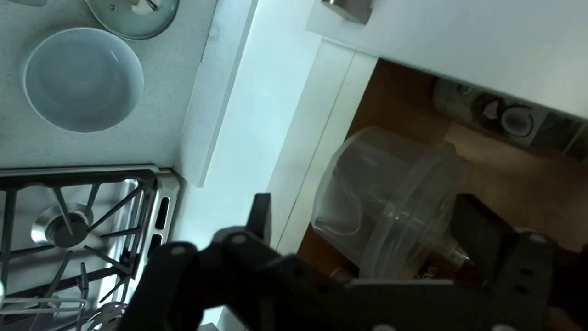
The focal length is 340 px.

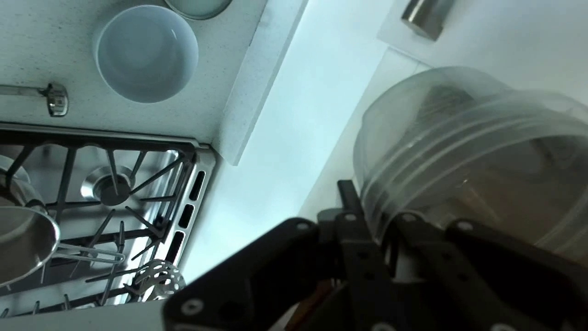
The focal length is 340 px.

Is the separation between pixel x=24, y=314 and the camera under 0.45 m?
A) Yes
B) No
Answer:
B)
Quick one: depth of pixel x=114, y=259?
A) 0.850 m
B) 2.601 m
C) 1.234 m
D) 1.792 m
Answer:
A)
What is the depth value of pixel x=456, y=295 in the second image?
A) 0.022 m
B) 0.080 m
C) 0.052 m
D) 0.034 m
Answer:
B)
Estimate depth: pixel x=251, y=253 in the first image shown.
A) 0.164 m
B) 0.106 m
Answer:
B)
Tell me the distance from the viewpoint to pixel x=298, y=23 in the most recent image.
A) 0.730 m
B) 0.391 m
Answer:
A)
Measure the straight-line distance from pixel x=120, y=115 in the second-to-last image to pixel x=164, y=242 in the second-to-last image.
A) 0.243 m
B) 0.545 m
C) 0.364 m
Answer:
C)
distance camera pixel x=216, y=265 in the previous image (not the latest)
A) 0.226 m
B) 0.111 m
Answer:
B)
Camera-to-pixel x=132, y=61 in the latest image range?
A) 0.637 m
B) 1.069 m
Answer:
A)
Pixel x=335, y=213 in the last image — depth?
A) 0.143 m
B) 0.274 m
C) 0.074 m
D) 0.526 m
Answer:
A)
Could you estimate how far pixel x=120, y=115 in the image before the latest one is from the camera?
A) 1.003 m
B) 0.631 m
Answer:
B)
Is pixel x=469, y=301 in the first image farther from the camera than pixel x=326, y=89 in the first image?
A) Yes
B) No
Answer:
B)
